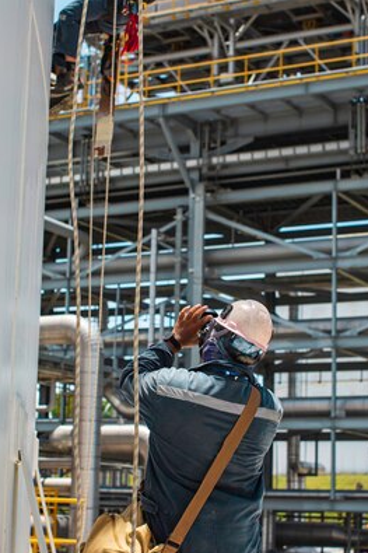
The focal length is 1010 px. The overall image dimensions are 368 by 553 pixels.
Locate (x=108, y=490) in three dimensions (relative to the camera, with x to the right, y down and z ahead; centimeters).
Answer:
(-161, 456, 2138)

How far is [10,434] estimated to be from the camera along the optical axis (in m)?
3.08

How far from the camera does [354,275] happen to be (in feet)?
64.5

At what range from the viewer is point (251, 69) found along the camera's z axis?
23435mm

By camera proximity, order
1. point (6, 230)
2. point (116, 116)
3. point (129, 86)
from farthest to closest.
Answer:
1. point (129, 86)
2. point (116, 116)
3. point (6, 230)

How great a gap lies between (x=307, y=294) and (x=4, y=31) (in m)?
22.8

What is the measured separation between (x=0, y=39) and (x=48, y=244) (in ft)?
70.6

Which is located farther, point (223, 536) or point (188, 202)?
point (188, 202)

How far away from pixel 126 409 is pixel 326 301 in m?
6.70

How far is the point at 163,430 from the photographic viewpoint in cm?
322

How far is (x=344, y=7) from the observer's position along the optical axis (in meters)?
22.3

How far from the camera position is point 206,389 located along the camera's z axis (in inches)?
125

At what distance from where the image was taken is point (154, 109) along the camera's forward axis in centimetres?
1924

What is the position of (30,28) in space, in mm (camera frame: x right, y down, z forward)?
(-488, -785, 3186)

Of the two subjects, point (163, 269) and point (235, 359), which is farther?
point (163, 269)

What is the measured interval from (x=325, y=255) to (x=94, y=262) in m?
5.69

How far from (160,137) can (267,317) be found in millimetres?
17245

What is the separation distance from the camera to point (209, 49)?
23191 millimetres

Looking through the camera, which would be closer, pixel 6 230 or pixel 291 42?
pixel 6 230

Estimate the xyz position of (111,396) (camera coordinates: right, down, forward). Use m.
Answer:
(-1.36, 2.24, 18.72)

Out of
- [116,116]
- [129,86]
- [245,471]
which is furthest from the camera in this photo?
[129,86]

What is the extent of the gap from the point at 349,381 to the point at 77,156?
580 inches

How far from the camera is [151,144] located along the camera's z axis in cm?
2056
